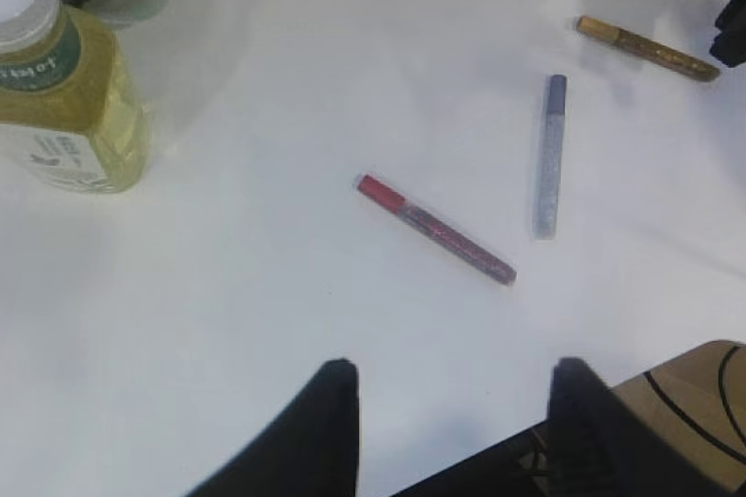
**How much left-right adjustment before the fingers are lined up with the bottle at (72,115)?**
170 millimetres left

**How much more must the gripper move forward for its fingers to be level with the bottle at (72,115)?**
202 millimetres

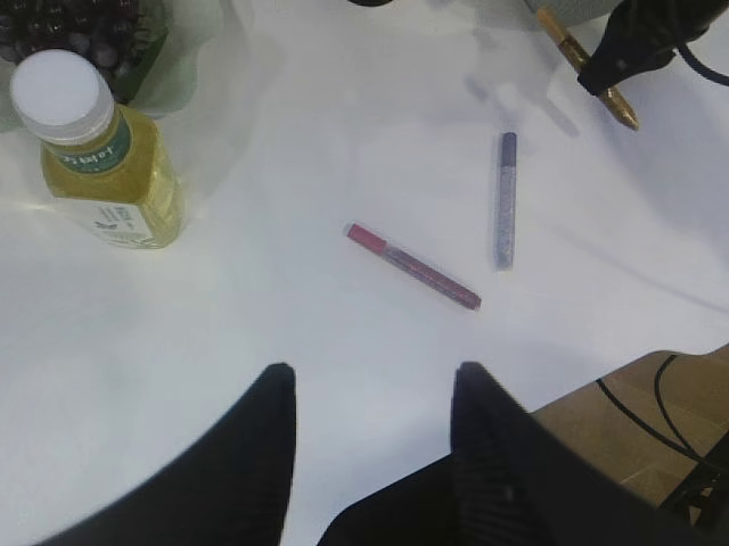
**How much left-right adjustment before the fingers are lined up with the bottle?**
144 millimetres left

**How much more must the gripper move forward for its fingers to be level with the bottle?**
201 millimetres

